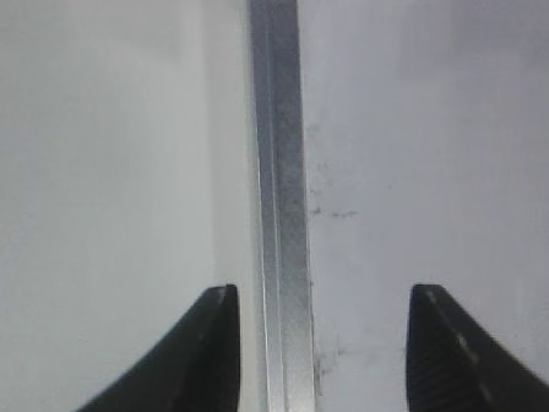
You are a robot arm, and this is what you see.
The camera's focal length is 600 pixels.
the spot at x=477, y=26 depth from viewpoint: 22.1 centimeters
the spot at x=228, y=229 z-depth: 22.0 centimeters
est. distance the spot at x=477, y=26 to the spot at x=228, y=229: 12.1 centimeters
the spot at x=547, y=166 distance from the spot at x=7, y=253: 19.9 centimeters
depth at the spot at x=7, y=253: 21.4 centimeters
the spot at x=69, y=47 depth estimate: 20.9 centimeters
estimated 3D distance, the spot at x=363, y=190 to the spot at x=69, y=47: 11.5 centimeters
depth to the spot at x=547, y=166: 22.8 centimeters
